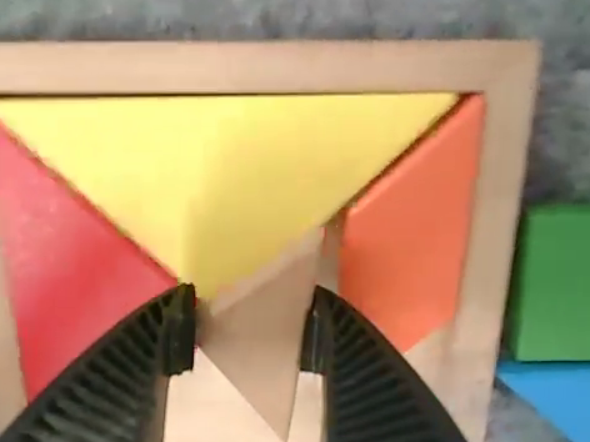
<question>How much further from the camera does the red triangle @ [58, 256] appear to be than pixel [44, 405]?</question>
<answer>Approximately 0.041 m.</answer>
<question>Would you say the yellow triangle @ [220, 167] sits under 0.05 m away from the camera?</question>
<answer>No.</answer>
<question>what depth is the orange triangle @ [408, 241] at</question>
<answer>Approximately 0.125 m.</answer>
